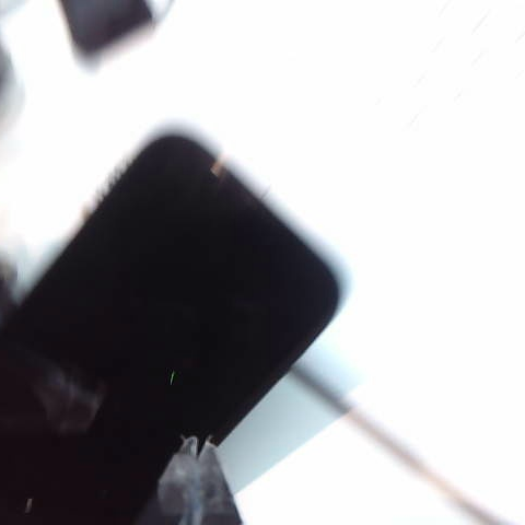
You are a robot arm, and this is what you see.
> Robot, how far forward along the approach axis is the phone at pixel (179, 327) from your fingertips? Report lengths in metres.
0.106 metres.
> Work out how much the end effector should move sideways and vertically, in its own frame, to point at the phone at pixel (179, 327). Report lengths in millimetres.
20 millimetres to the left, 56 millimetres down.
